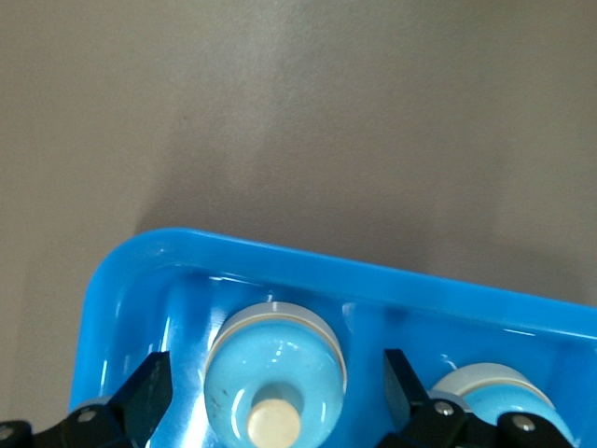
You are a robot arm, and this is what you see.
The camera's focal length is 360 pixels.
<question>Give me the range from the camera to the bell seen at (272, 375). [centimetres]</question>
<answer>About 13.5 centimetres from the camera.</answer>
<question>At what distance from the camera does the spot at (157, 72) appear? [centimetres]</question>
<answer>I'd say 15.5 centimetres.</answer>
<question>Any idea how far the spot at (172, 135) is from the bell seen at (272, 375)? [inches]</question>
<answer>Best guess: 4.3 inches.</answer>
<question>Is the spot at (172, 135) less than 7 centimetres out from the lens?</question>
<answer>No.</answer>
